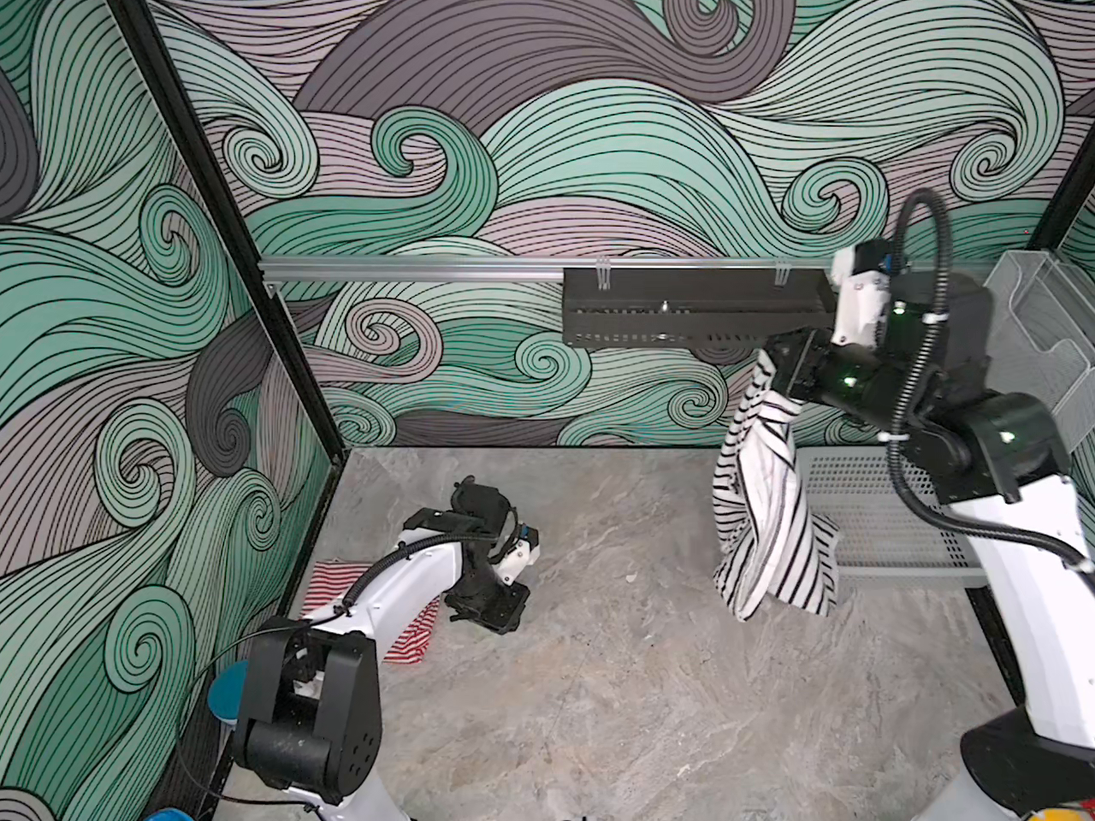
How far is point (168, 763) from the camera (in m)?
0.80
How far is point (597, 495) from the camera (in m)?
1.16
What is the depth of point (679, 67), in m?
0.78
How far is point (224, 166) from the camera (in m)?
0.87
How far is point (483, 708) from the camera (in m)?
0.90
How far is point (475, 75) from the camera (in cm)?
79.0
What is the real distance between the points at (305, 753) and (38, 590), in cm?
38.8
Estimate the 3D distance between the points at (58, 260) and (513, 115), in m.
0.55
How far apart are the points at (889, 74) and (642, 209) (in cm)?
34.8
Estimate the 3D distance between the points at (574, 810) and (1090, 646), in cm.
62.3
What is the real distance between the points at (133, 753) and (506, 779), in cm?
44.9
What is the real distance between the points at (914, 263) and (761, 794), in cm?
82.1
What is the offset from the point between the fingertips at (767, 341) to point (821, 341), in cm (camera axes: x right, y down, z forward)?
2.0, 2.6, -10.1
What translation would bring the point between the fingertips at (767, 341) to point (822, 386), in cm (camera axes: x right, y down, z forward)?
2.4, 6.3, -9.4
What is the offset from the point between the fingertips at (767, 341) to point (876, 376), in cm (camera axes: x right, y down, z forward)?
5.2, 6.4, -13.7
